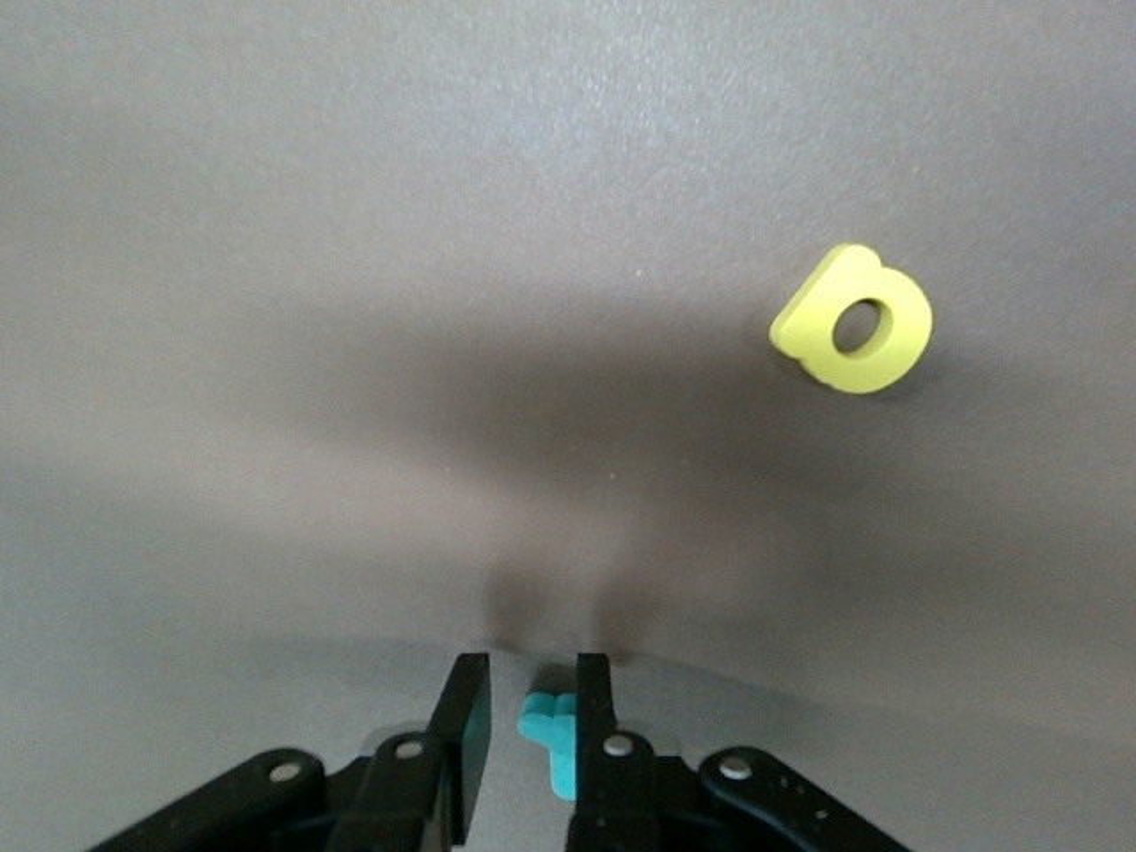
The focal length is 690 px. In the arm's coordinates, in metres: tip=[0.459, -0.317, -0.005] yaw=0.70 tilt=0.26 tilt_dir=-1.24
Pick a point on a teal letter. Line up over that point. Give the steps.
Teal letter: pixel (551, 737)
Where the gripper would land: (530, 693)
Error right in the image ≈ 0.007 m
Error up in the image ≈ -0.002 m
Image right, in the arm's axes = (cos(yaw), sin(yaw)) = (cos(0.70), sin(0.70)) = (0.765, 0.644)
Image up, in the arm's axes = (-sin(yaw), cos(yaw)) = (-0.644, 0.765)
Move = error right × image right + error up × image up = 0.007 × (0.765, 0.644) + (-0.002) × (-0.644, 0.765) = (0.007, 0.003) m
New position = tip + move = (0.459, -0.317) + (0.007, 0.003) = (0.466, -0.314) m
Length of the move = √(0.007² + 0.003²) = 0.008 m
Already lined up (within 0.02 m)? 0.008 < 0.02, so yes
